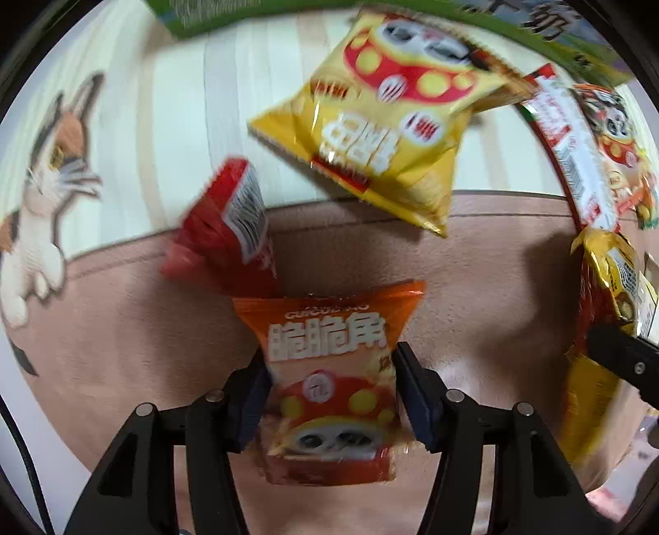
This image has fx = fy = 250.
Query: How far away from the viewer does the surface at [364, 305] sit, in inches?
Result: approximately 4.2 inches
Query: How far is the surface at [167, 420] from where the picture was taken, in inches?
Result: approximately 2.4 inches
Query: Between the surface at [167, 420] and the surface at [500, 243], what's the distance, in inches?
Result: approximately 6.4 inches
